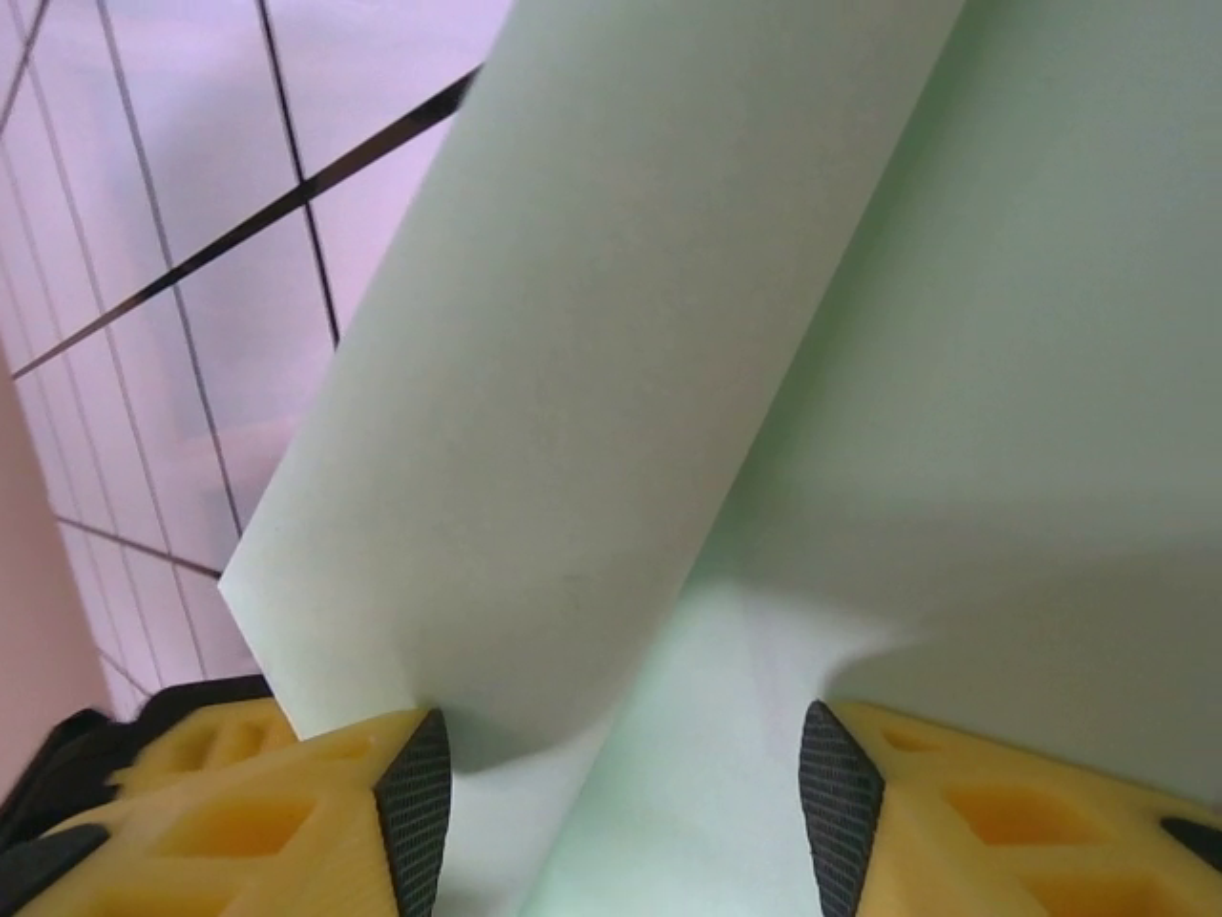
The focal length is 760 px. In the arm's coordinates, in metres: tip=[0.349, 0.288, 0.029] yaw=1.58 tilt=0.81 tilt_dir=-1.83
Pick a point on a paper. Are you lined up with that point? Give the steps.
Paper: at (485, 514)
Where the gripper would land if lowered vertically: (717, 687)
Error right in the picture ~ -0.018 m
Error up in the picture ~ 0.027 m
Picture right, in the arm's axes = (cos(yaw), sin(yaw)) = (cos(1.58), sin(1.58)) = (-0.009, 1.000)
Picture up, in the arm's axes = (-sin(yaw), cos(yaw)) = (-1.000, -0.009)
Move = error right * picture right + error up * picture up = -0.018 * (-0.009, 1.000) + 0.027 * (-1.000, -0.009) = (-0.027, -0.018) m
Goal = tip + move = (0.349, 0.288) + (-0.027, -0.018) = (0.322, 0.270) m
Length of the move = sqrt((-0.027)**2 + (-0.018)**2) = 0.032 m
Lined up (within 0.02 m)? 0.032 >= 0.02, so no
